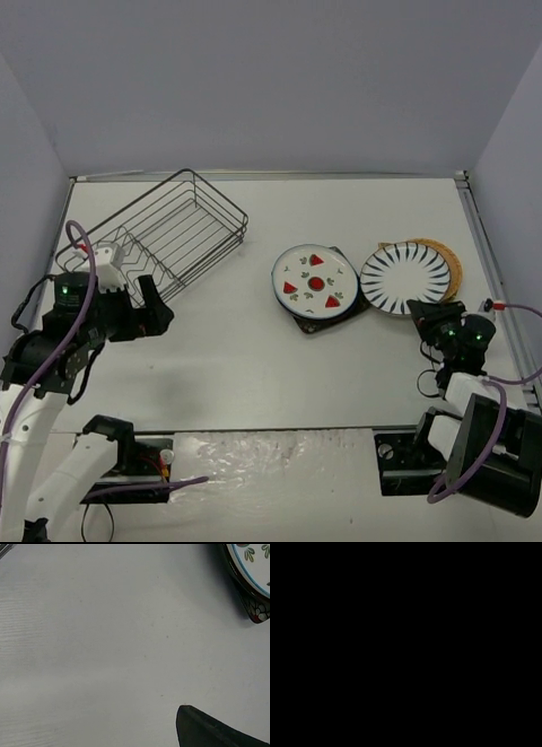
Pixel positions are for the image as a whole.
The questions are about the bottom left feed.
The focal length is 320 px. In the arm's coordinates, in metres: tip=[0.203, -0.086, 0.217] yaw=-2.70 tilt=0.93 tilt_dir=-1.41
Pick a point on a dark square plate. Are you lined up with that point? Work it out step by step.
Dark square plate: at (245, 595)
Spot straight below the gripper: (20, 687)
Error right in the image ~ 0.275 m
Error up in the image ~ 0.116 m
Image right, in the arm's axes = (cos(yaw), sin(yaw)) = (cos(-2.70), sin(-2.70)) = (-0.904, -0.427)
Image up, in the arm's axes = (-sin(yaw), cos(yaw)) = (0.427, -0.904)
Move = error right * image right + error up * image up = 0.275 * (-0.904, -0.427) + 0.116 * (0.427, -0.904) = (-0.199, -0.222) m
Goal = tip + move = (0.203, -0.086) + (-0.199, -0.222) = (0.004, -0.308) m
Distance to move = sqrt((-0.199)**2 + (-0.222)**2) = 0.298 m
Lined up (within 0.02 m)? 0.298 >= 0.02, so no
